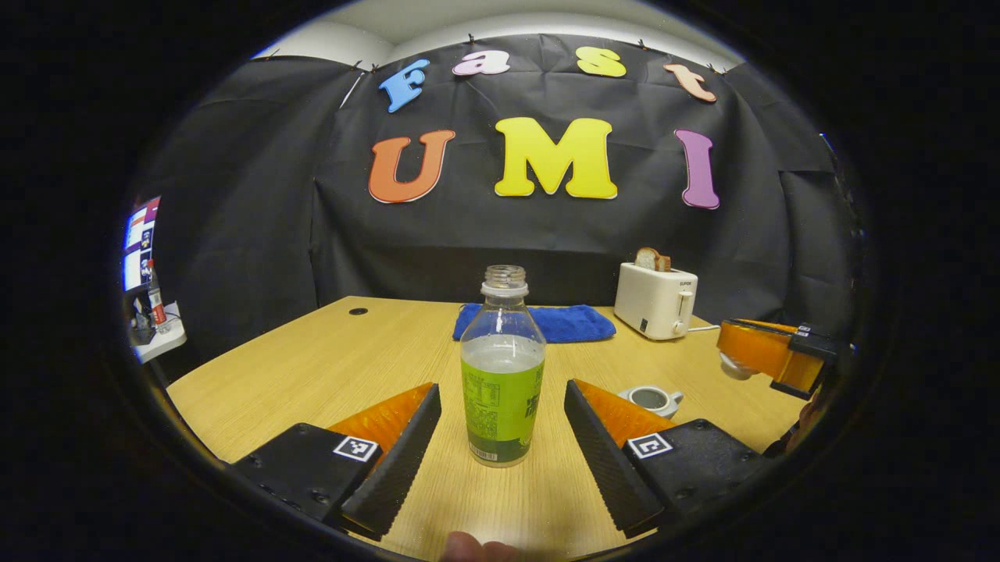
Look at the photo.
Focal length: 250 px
### 1 inch: is the bottle located at (501,366) wider than that? Yes or no?
yes

### What's the camera's distance to the teapot located at (653,399)?
Around 7.5 inches.

### Between the bottle located at (501,366) and the tabletop located at (329,359), which is at greater depth?
The tabletop is more distant.

